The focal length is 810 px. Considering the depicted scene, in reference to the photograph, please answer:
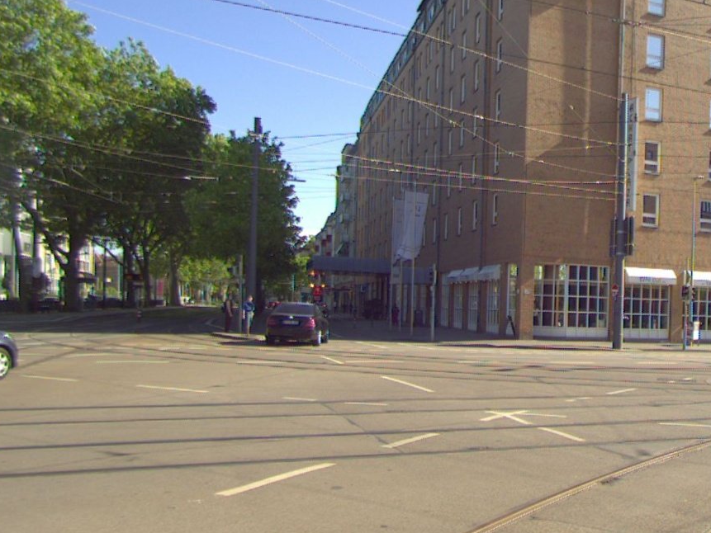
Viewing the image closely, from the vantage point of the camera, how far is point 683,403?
13.1 meters

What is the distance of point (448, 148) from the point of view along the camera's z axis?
5579 centimetres

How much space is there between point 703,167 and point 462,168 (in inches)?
593

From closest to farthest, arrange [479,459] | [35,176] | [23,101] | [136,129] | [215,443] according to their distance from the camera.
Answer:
[479,459] < [215,443] < [23,101] < [35,176] < [136,129]

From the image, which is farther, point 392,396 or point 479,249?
point 479,249

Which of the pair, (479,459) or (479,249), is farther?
(479,249)

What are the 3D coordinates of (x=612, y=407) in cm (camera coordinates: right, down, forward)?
(408, 217, 1248)

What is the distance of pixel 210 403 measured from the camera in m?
12.7

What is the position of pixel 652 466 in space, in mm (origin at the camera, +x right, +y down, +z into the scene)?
(2943, 1921, 7661)

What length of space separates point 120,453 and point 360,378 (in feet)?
28.2

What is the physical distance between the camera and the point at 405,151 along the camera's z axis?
7359 cm

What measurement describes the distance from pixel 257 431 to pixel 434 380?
730 cm

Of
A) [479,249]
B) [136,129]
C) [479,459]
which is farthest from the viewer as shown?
[136,129]

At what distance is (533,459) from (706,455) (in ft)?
6.48

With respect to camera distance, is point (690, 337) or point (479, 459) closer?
point (479, 459)

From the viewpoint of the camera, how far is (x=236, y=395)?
13541 mm

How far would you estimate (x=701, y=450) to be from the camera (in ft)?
28.2

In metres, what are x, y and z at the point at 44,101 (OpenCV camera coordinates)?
(-17.40, -9.01, 52.21)

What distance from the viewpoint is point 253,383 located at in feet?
51.4

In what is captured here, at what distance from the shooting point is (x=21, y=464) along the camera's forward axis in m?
8.11

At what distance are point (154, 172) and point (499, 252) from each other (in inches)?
1154

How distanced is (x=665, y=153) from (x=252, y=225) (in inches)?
871

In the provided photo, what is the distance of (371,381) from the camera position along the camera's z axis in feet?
53.2
